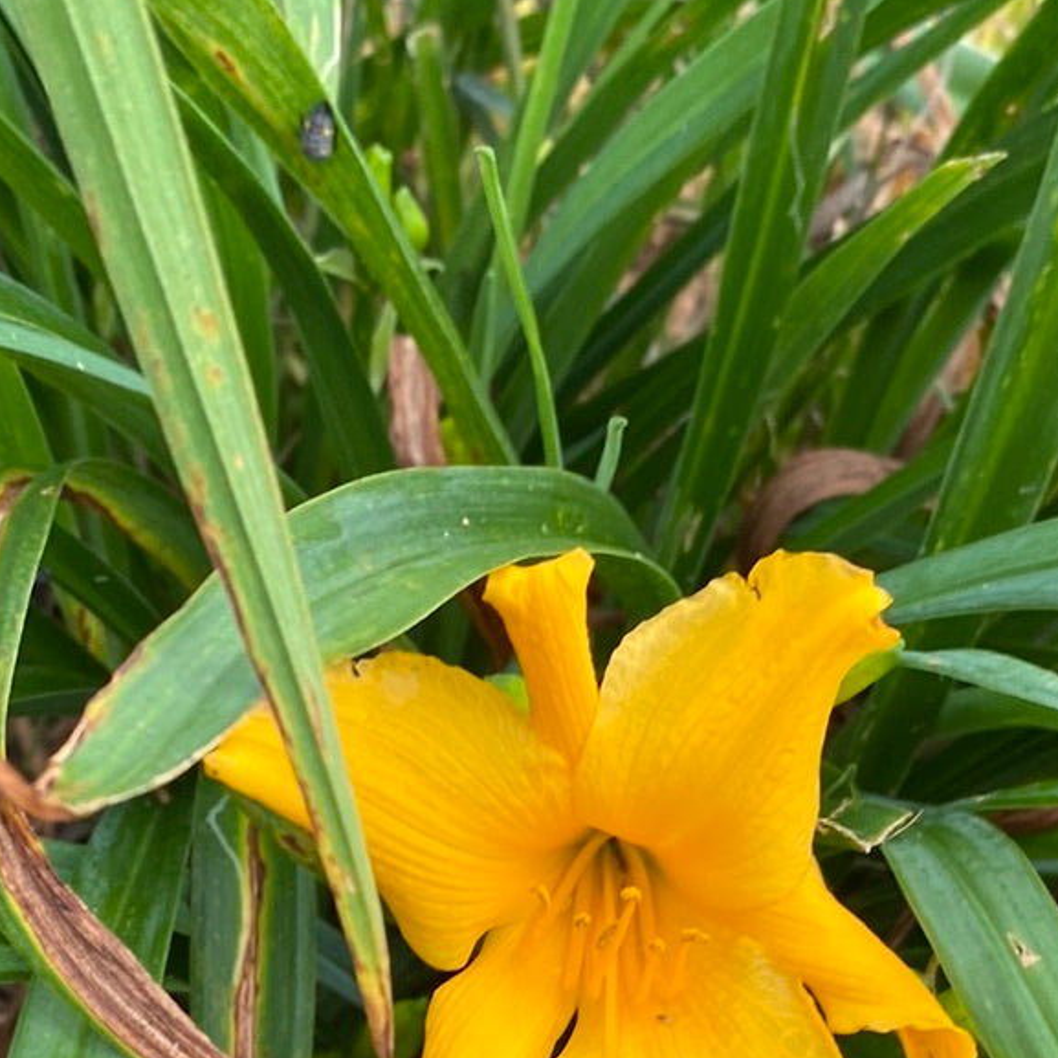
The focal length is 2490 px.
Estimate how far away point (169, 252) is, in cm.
22.4
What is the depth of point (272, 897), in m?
0.318
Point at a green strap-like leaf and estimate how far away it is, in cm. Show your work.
Position in the image: (347, 595)
Edges: (57, 767), (591, 486)
Size in pixels = √((591 - 57)² + (767 - 486)²) = 603 px
Real size ≈ 6.6 cm
Distance = focal length × real size / size in pixels = 2490 × 6.6 / 603 = 27.3 cm
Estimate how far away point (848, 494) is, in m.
0.389
